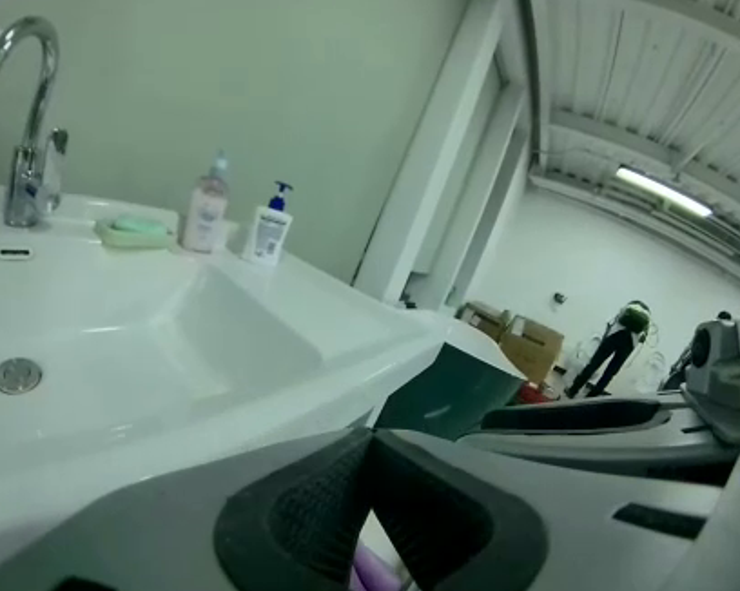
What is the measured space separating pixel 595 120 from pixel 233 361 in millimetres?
3686

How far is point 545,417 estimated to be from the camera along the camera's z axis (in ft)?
0.40

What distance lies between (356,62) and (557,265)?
402.0 centimetres

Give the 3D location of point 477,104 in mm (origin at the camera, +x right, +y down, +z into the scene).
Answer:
(808, -1432, 1730)

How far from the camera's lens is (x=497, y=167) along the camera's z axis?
2.06 metres

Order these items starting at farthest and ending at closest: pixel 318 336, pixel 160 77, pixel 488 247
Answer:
pixel 488 247 > pixel 160 77 > pixel 318 336

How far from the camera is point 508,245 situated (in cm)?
389.9

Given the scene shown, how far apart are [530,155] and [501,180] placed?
109.7 cm

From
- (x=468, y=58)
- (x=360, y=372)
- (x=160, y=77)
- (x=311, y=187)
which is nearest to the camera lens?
(x=360, y=372)

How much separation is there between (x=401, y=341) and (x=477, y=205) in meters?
2.17

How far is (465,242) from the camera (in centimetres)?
222.9

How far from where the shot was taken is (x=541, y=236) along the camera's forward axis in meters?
3.69

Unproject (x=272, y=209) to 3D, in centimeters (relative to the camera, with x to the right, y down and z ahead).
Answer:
(-18.5, -16.6, 49.4)

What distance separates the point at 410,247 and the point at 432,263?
978 millimetres

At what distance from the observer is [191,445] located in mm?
105

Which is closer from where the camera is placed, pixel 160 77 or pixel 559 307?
pixel 160 77

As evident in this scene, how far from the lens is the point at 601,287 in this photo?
3.36m

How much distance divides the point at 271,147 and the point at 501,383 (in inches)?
43.11

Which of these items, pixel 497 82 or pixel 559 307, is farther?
pixel 559 307

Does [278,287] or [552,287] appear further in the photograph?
[552,287]

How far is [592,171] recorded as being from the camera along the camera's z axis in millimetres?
3048

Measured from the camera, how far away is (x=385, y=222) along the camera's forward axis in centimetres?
141.0

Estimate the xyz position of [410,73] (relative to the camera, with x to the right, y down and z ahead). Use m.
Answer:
(0.190, -1.023, 1.051)
